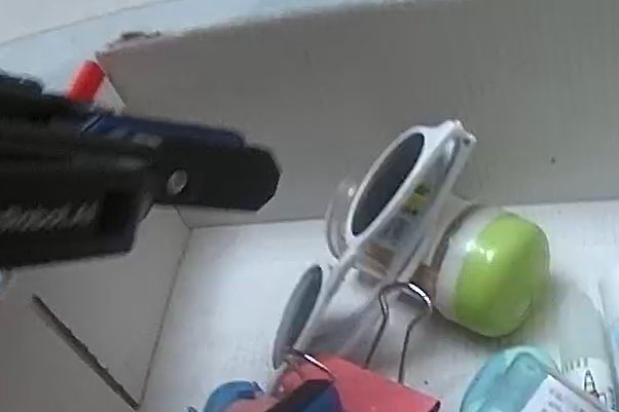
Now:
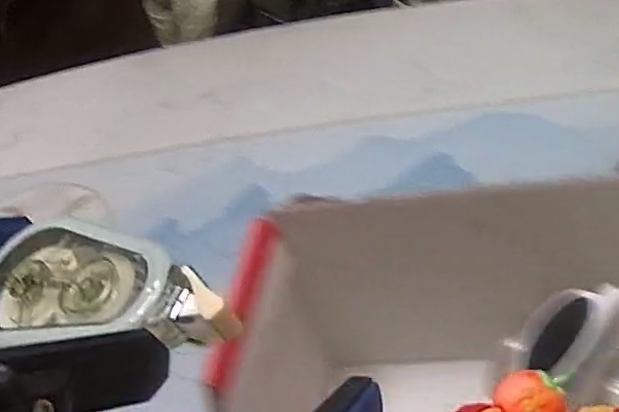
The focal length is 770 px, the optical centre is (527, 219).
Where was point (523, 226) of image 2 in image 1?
[359, 56]
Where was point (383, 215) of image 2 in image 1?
[207, 48]
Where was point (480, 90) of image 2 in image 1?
out of view
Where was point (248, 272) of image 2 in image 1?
hidden
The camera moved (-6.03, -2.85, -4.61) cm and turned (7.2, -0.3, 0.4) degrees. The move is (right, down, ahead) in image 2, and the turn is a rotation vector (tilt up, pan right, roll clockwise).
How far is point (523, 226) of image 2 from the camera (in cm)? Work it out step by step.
In image 1: (359, 56)
Lens distortion: small
Without the rotation = (359, 56) rotated by (-7.2, 0.3, -0.4) degrees = (365, 156)
Shift in x = 365 - 523 = -158 px
Pixels from centre = 365 - 527 = -162 px
Depth = (focal length * move right - pixels from centre * move ahead) / shift = (770 * (-6.03) - (-162) * (-4.61)) / (-158) = (-4643.1 - 746.82) / (-158) = -5389.92 / (-158) = 34.1 cm
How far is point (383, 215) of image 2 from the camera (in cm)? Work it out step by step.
In image 1: (207, 48)
Lens distortion: too large to triangulate
Depth: about 32.8 cm
